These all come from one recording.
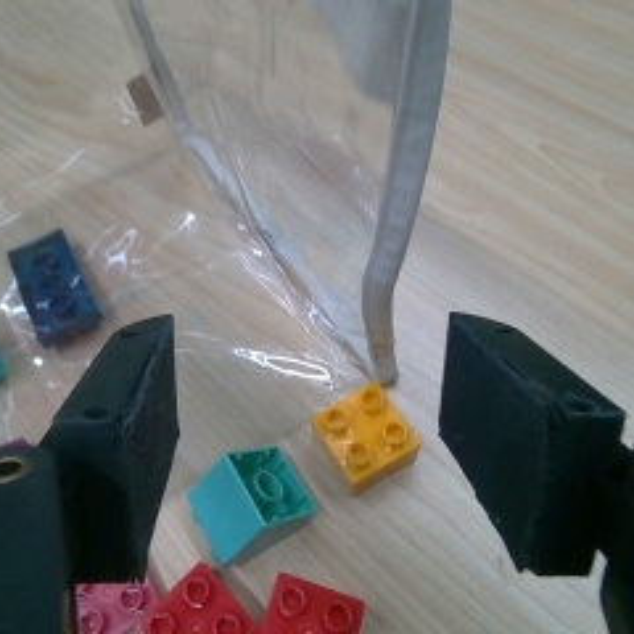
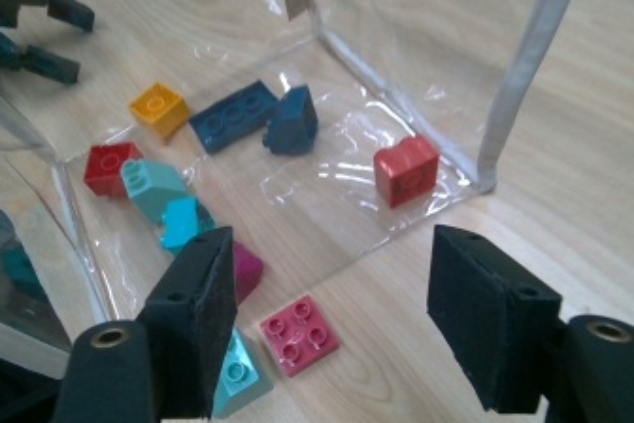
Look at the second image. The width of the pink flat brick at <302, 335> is 1.2 inches.
